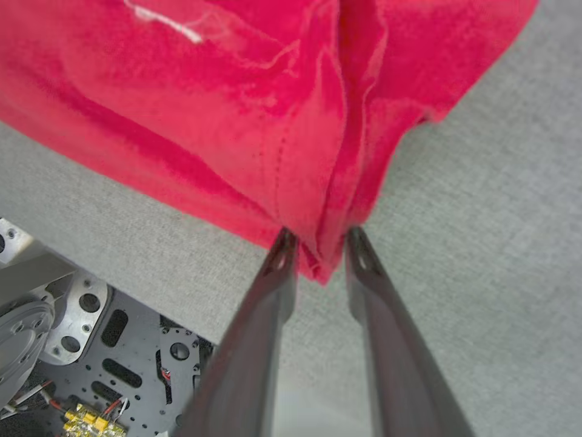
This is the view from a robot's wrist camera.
| camera range to point [578, 383] | 12.6 centimeters |
| point [408, 285] z-depth | 12.6 centimeters |
| point [140, 63] observed depth | 11.1 centimeters |
